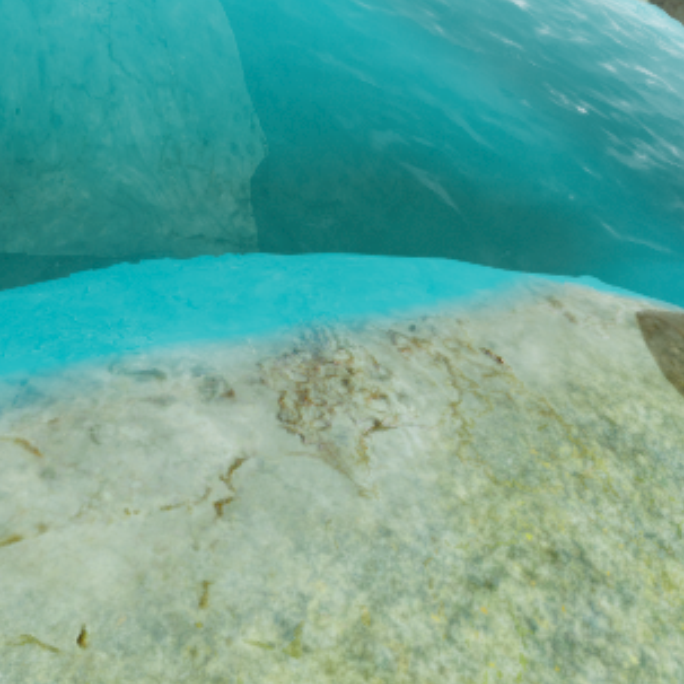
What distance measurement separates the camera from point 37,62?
1269cm

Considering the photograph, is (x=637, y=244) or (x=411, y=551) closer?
(x=411, y=551)

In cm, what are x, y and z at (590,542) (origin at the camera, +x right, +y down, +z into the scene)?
(199, 159, 575)

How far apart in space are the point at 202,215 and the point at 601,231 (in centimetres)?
1077

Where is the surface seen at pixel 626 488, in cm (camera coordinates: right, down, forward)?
(251, 128, 631)

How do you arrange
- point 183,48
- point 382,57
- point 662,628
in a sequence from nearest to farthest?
point 662,628
point 183,48
point 382,57

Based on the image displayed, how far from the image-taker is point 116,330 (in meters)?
6.24

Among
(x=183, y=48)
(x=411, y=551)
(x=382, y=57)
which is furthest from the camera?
(x=382, y=57)

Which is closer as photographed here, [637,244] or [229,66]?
[229,66]

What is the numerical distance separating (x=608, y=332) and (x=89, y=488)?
5.80m

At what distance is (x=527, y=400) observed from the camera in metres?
6.72

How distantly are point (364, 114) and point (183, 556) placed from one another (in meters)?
14.6

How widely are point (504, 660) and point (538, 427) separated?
2.24 metres

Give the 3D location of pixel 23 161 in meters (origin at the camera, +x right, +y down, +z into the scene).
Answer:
(-5.65, -3.25, 12.98)

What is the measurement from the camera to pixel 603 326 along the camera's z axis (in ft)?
26.7

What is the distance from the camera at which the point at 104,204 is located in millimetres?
13278

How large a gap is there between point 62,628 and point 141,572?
20.2 inches

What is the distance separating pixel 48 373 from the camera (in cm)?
544

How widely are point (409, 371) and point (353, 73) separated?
12.3 metres

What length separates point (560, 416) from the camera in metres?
6.70

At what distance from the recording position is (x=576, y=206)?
19.4 meters

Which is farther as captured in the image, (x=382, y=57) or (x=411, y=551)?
(x=382, y=57)

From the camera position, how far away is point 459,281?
825 centimetres
